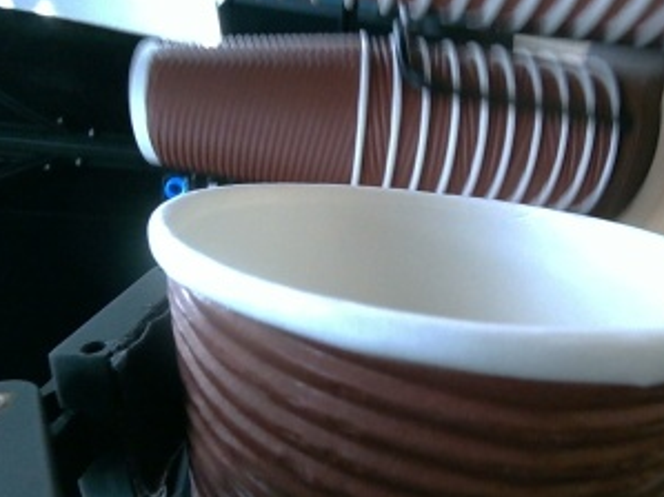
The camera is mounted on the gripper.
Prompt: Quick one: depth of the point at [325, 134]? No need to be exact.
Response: 232 mm

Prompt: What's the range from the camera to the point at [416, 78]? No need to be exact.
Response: 222 mm

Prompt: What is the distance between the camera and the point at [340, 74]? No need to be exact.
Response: 229 mm

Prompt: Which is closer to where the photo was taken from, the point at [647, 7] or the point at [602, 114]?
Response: The point at [647, 7]

